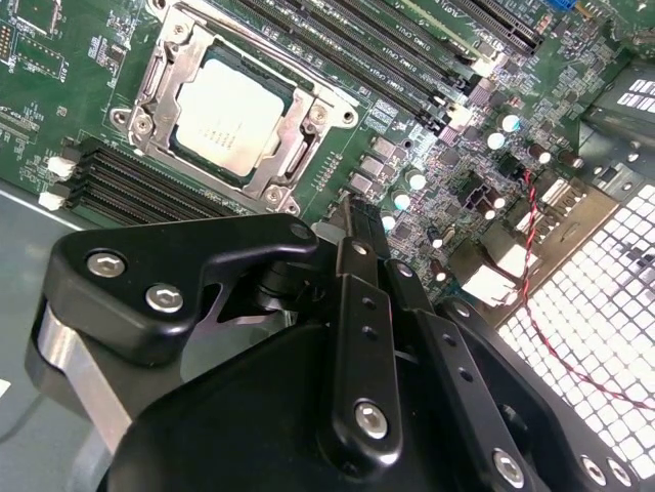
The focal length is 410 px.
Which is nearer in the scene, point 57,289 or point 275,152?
point 57,289

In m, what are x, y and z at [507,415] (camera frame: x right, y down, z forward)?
(0.043, 0.041, 0.095)

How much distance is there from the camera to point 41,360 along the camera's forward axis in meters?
0.079

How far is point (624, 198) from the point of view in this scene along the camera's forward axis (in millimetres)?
173

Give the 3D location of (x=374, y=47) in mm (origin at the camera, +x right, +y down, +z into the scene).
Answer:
(21, -85, 175)

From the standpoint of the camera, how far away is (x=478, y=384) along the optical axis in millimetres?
84

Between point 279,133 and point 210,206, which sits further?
point 210,206

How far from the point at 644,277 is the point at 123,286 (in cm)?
17.3

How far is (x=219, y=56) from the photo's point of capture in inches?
6.87

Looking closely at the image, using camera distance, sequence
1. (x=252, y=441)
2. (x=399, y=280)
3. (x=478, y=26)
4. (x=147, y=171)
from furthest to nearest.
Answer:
(x=147, y=171) > (x=478, y=26) > (x=399, y=280) > (x=252, y=441)

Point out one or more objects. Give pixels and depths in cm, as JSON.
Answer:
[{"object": "motherboard", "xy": [61, 92], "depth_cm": 18.8}, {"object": "cpu cover", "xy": [295, 132], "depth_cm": 18.7}]

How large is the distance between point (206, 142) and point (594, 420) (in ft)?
0.632

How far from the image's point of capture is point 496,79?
0.598ft

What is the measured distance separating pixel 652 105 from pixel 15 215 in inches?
11.37

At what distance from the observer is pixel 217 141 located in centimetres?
18.9

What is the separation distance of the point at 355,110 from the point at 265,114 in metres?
0.042

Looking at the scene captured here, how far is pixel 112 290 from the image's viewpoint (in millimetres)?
69

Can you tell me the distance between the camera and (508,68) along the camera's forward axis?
7.10 inches
